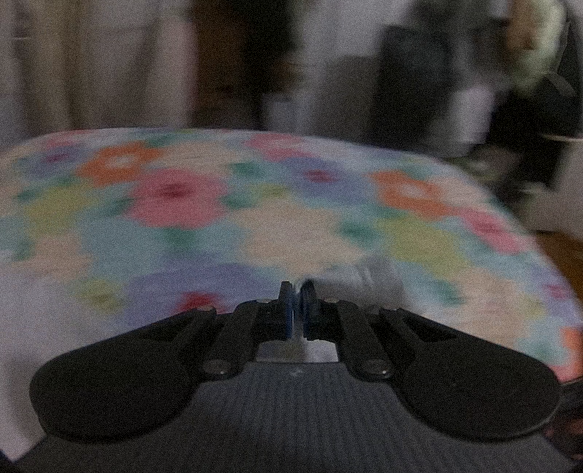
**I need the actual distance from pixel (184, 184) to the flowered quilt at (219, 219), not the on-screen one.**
4.1 inches

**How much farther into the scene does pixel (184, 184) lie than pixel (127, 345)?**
12.8 inches

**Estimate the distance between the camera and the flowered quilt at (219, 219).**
13.3 inches

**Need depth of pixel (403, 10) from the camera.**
34.3 inches

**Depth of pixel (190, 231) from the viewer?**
12.2 inches

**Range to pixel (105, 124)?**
41.0 inches

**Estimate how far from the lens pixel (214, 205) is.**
14.1 inches

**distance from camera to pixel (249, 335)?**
3.0 inches

